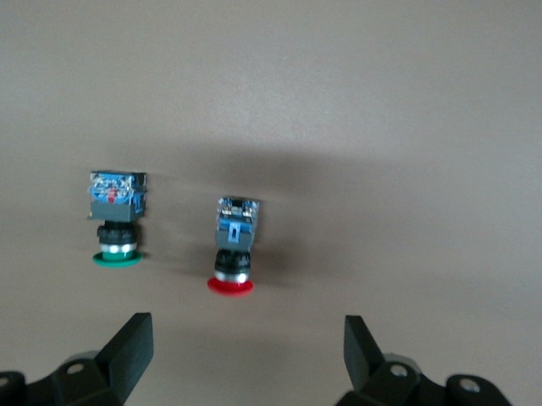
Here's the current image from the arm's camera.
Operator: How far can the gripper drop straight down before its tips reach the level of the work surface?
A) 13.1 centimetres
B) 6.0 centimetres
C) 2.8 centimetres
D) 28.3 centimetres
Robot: A) 13.1 centimetres
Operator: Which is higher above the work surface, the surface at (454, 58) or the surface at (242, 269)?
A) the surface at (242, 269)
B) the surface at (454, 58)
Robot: A) the surface at (242, 269)
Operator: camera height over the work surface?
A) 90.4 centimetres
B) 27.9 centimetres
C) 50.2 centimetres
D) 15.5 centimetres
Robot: B) 27.9 centimetres
